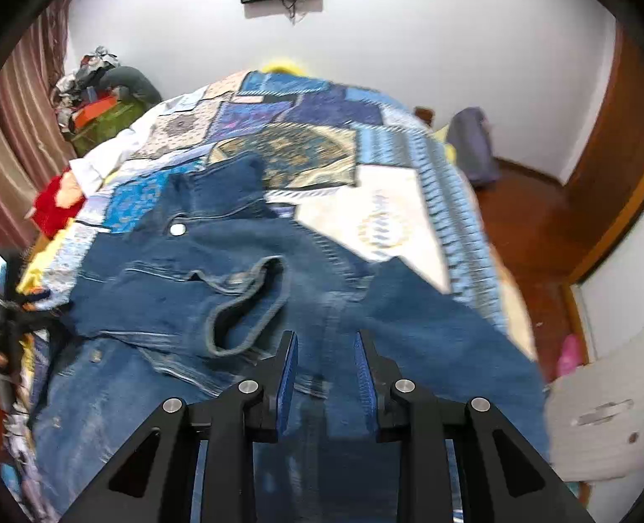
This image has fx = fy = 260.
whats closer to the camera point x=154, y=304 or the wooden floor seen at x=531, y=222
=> point x=154, y=304
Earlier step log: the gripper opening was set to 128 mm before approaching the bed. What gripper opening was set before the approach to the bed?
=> 128 mm
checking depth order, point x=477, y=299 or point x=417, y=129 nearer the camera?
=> point x=477, y=299
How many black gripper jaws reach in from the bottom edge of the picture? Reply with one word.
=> Two
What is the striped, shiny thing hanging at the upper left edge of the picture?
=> A brown curtain
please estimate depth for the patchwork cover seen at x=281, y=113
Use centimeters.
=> 46.2
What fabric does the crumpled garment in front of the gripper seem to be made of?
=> Blue denim
